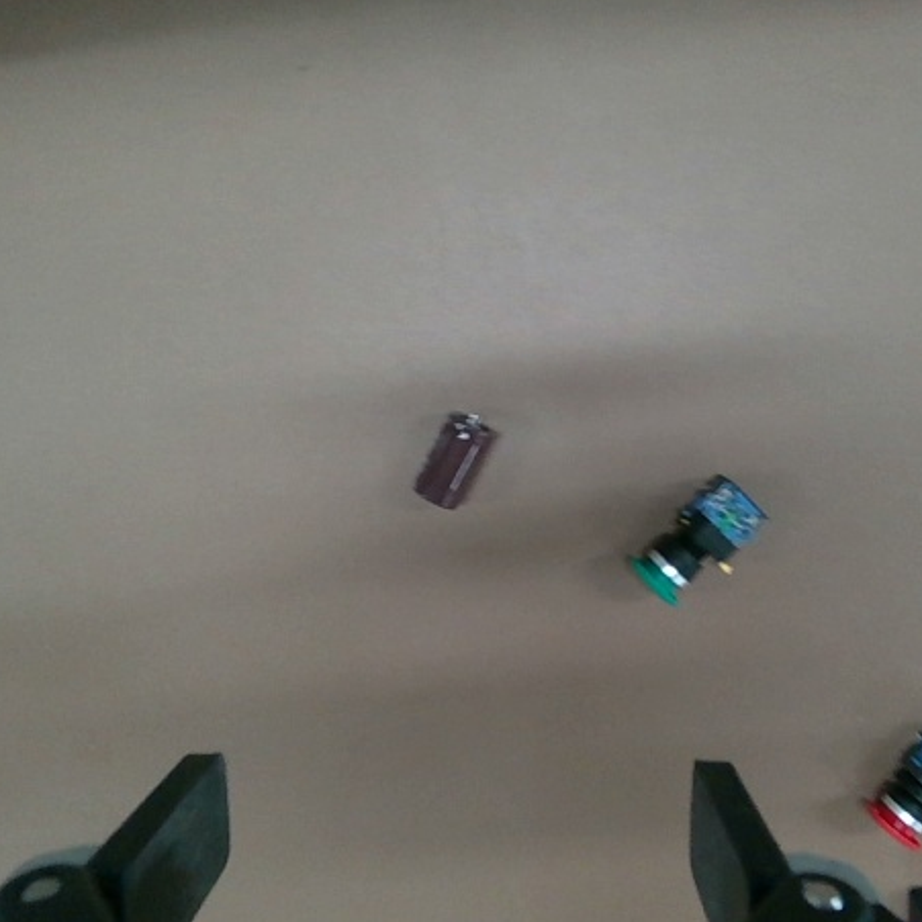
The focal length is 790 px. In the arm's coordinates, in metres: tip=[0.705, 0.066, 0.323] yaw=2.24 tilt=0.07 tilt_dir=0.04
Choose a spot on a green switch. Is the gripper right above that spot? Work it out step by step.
Green switch: at (698, 542)
Where the gripper would land: (517, 493)
Gap right in the picture ≈ 0.106 m
Gap up in the picture ≈ -0.025 m
Picture right, in the arm's axes = (cos(yaw), sin(yaw)) = (cos(2.24), sin(2.24)) = (-0.620, 0.784)
Picture up, in the arm's axes = (-sin(yaw), cos(yaw)) = (-0.784, -0.620)
Move = gap right * picture right + gap up * picture up = 0.106 * (-0.620, 0.784) + (-0.025) * (-0.784, -0.620) = (-0.046, 0.099) m
Target = tip + move = (0.705, 0.066) + (-0.046, 0.099) = (0.659, 0.165) m
Length of the move = sqrt((-0.046)^2 + 0.099^2) = 0.109 m
Lined up (within 0.02 m)? 0.109 >= 0.02, so no
